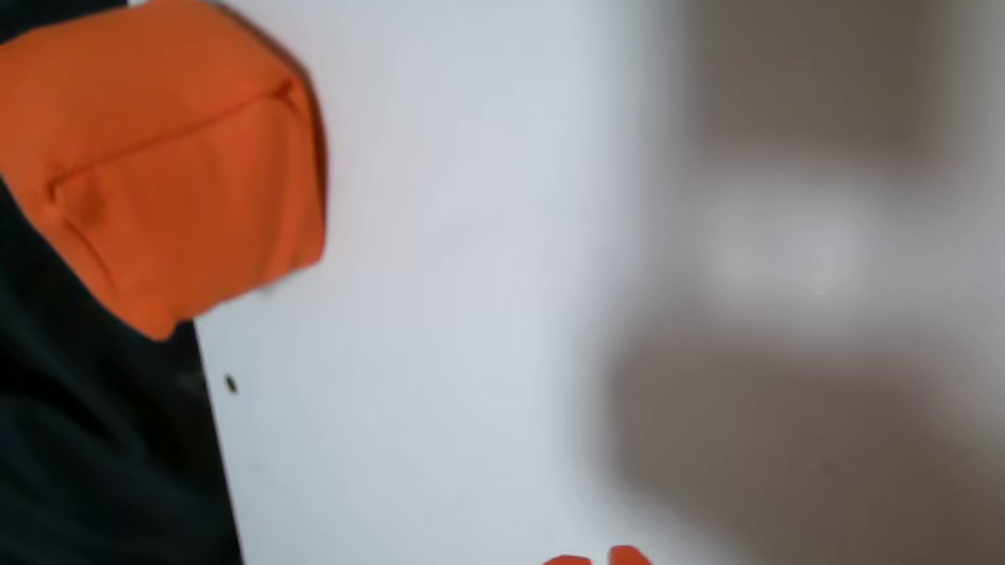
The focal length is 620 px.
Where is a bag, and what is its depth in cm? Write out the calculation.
Position in the image: (170, 158)
Opposite edges: (98, 15), (240, 294)
Size in the image = sqrt((240 - 98)**2 + (294 - 15)**2) = 313 px
Real size ~ 7.0 cm
Distance from the camera = focal length * real size / size in the image = 620 * 7.0 / 313 = 13.9 cm
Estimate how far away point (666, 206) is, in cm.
10.4
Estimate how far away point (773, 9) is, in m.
0.086
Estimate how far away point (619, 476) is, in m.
0.129
